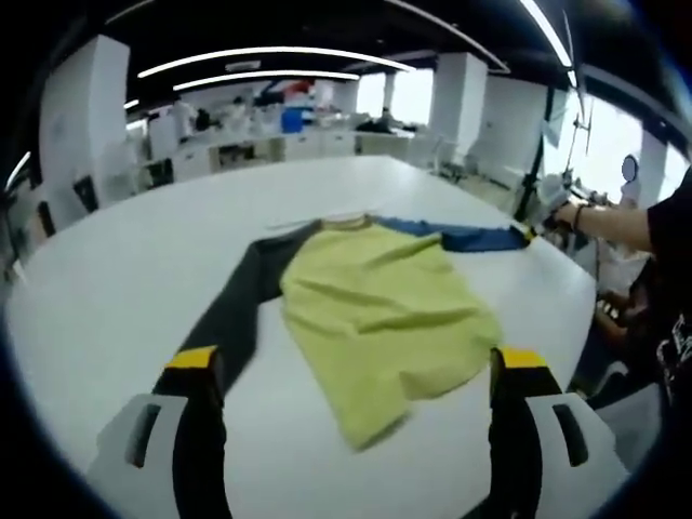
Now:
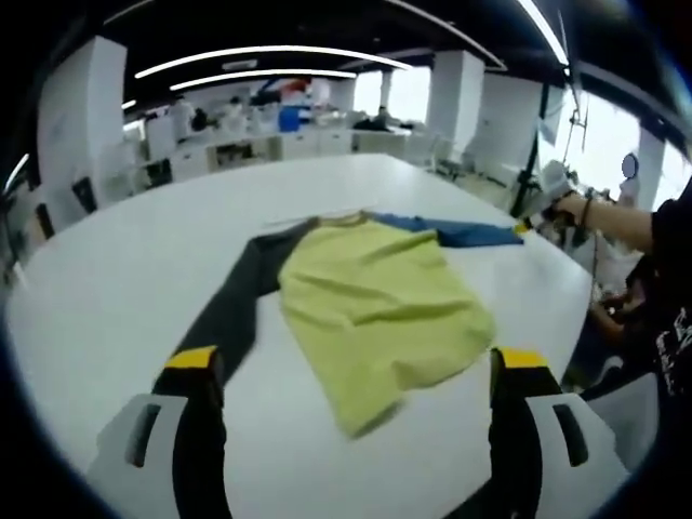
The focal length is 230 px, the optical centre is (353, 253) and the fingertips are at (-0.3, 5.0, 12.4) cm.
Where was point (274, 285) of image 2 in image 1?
[276, 291]
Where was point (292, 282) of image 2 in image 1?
[295, 288]
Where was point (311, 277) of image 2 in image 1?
[315, 283]
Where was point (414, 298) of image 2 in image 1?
[420, 306]
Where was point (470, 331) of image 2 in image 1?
[477, 338]
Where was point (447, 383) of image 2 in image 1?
[454, 393]
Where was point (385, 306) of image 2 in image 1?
[391, 314]
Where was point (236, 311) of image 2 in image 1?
[237, 317]
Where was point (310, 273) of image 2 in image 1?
[314, 278]
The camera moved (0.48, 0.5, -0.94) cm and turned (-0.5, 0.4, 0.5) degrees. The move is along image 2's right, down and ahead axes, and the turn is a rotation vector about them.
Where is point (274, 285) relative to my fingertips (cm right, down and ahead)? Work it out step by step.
In image 1: (276, 291)
Lens distortion: small
Corrected for the turn = (276, 291) rotated by (0.5, -0.4, -0.5) degrees = (275, 290)
Disparity in y = 290 − 285 = 5 px, too small to triangulate
Depth ≈ 33.0 cm
Right of the camera ≈ -12.0 cm
Down from the camera ≈ 4.9 cm
From the fingertips = (right, down, depth) − fingertips = (-12.0, 4.9, 33.0) − (-0.3, 5.0, 12.4) = (-11.7, -0.1, 20.6) cm
Is that point where the fingertips would close? no
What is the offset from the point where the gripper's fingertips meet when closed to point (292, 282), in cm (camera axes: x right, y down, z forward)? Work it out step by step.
In image 1: (295, 288)
Lens distortion: small
Corrected for the turn = (295, 288) rotated by (0.5, -0.4, -0.5) degrees = (294, 287)
Disparity in y = 287 − 282 = 5 px, too small to triangulate
Depth ≈ 33.0 cm
Right of the camera ≈ -9.1 cm
Down from the camera ≈ 4.3 cm
From the fingertips = (right, down, depth) − fingertips = (-9.1, 4.3, 33.0) − (-0.3, 5.0, 12.4) = (-8.8, -0.7, 20.6) cm
Is that point where the fingertips would close? no
